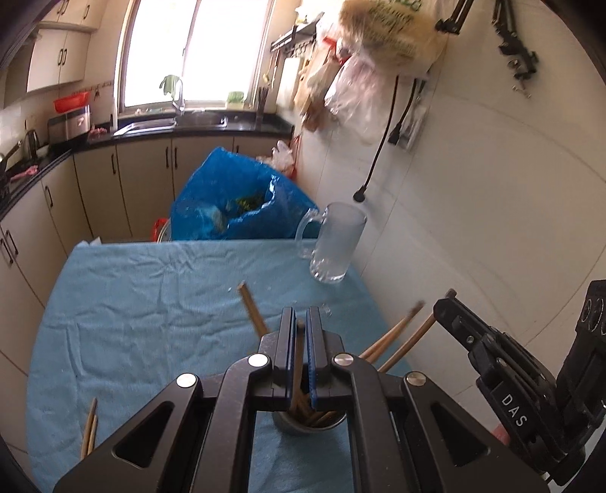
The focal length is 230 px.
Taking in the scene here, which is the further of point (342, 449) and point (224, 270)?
point (224, 270)

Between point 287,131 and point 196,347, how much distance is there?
1.287m

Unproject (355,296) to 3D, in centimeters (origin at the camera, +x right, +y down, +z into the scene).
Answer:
(11.2, 8.8, 46.8)

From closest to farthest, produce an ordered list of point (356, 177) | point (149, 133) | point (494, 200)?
1. point (494, 200)
2. point (356, 177)
3. point (149, 133)

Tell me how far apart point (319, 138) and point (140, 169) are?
1.048 m

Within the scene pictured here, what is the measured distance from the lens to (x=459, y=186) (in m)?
0.362

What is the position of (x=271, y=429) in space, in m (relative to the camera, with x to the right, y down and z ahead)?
(-0.039, 0.234, 0.245)

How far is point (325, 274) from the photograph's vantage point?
483 millimetres

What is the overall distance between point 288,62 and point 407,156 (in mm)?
1270

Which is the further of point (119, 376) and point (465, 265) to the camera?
point (465, 265)

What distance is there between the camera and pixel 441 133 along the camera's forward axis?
0.376 meters

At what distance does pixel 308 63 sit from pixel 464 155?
1.021 metres

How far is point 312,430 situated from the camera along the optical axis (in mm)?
186

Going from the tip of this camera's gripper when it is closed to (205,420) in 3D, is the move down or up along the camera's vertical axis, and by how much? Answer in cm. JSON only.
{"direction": "down", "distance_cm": 2.3}

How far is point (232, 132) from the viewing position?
1.146 meters

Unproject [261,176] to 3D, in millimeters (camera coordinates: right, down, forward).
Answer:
(-131, -253, 727)

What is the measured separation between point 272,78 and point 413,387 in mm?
1794

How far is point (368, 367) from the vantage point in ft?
0.240

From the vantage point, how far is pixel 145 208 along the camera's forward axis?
1.247m

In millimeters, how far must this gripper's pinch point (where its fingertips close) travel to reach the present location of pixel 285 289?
320

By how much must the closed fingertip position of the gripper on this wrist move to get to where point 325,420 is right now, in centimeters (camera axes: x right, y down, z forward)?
(2.6, 13.7, 6.5)

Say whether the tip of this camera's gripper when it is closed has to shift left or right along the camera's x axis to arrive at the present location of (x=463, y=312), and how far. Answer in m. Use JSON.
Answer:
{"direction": "right", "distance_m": 0.109}

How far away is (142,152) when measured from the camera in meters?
1.016

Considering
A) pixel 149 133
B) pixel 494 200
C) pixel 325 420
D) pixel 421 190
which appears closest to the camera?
pixel 325 420

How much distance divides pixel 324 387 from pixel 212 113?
1517 mm

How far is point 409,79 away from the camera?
1.322ft

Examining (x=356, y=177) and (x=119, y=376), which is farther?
(x=356, y=177)
